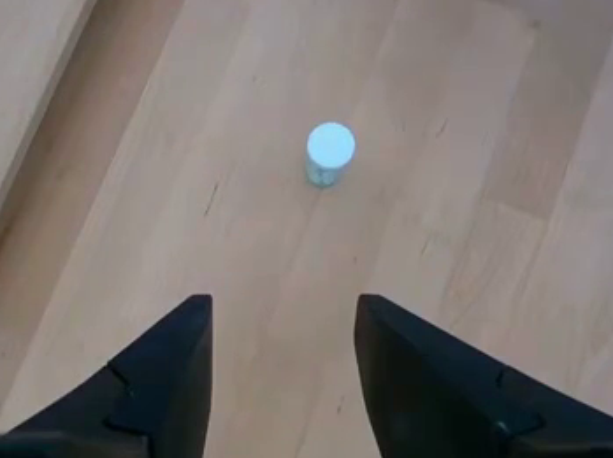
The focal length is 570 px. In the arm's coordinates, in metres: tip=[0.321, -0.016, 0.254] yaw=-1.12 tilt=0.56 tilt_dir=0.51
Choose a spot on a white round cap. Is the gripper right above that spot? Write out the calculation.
White round cap: pixel (332, 143)
Spot straight below the gripper: (263, 343)
Offset right in the picture ≈ 0.040 m
Offset up in the picture ≈ 0.111 m
Picture right, in the arm's axes = (cos(yaw), sin(yaw)) = (cos(-1.12), sin(-1.12)) = (0.436, -0.900)
Picture up, in the arm's axes = (-sin(yaw), cos(yaw)) = (0.900, 0.436)
Move = offset right × picture right + offset up × picture up = 0.040 × (0.436, -0.900) + 0.111 × (0.900, 0.436) = (0.117, 0.012) m
Target = tip + move = (0.321, -0.016) + (0.117, 0.012) = (0.438, -0.004) m
Length of the move = √(0.117² + 0.012²) = 0.118 m
Lined up (within 0.02 m)? 0.118 ≥ 0.02, so no
